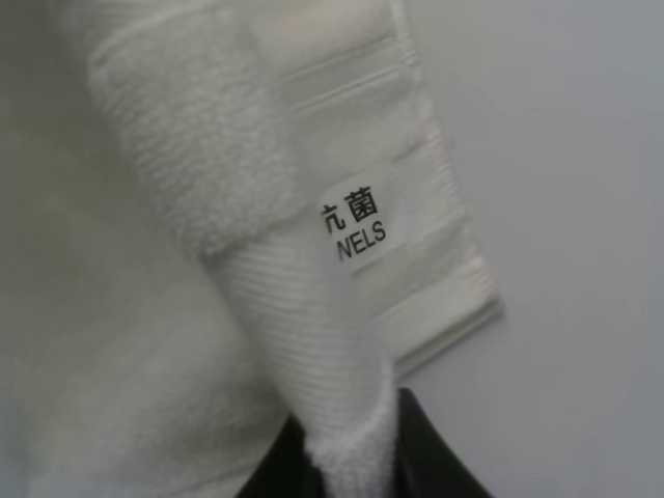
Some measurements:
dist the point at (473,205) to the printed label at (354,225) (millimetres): 49
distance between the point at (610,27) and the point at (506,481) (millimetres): 185
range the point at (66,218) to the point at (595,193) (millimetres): 197
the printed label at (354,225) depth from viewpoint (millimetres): 218
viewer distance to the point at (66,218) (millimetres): 186
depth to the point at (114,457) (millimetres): 189
